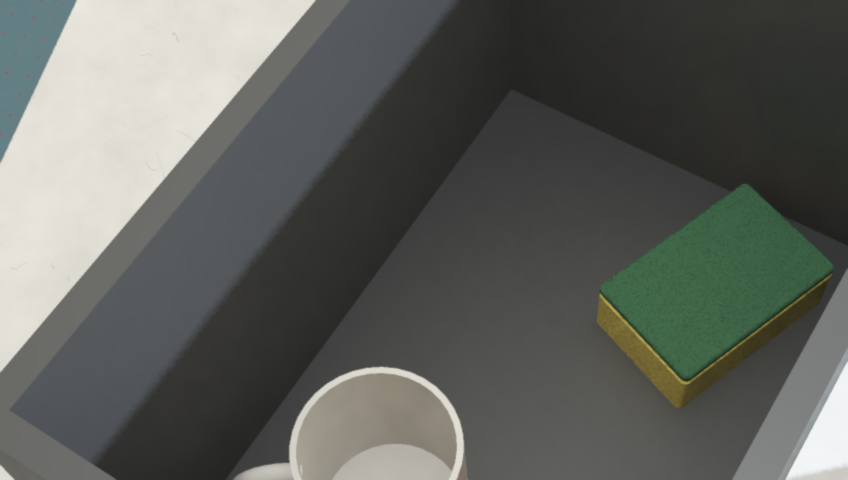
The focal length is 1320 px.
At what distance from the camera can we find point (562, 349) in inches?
28.19

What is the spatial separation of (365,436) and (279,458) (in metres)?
0.052

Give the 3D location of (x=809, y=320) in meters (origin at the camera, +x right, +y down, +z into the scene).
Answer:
(0.209, 0.044, 0.715)

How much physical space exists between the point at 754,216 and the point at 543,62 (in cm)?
15.3

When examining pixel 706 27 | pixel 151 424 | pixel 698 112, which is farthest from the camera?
pixel 698 112

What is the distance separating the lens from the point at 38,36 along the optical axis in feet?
6.048

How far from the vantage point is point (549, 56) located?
0.756 m

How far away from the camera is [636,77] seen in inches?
28.55

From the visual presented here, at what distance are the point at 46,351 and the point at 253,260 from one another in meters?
0.131

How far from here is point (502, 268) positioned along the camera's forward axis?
2.440ft

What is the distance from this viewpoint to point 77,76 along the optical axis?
32.98 inches

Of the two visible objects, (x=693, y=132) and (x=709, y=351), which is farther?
(x=693, y=132)

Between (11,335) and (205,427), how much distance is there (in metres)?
0.171

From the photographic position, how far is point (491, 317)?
0.729m

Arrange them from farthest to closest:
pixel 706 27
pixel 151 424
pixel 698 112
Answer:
1. pixel 698 112
2. pixel 706 27
3. pixel 151 424

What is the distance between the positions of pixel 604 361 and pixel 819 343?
244 mm

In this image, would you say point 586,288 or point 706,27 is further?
point 586,288

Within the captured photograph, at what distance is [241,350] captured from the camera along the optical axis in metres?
0.634

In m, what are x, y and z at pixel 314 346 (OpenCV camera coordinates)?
(-0.059, 0.058, 0.715)

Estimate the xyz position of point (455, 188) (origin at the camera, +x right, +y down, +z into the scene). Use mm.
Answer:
(18, -30, 773)

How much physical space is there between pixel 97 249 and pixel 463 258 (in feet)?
0.705

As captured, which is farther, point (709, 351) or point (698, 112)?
point (698, 112)

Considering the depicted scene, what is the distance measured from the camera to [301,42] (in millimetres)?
557
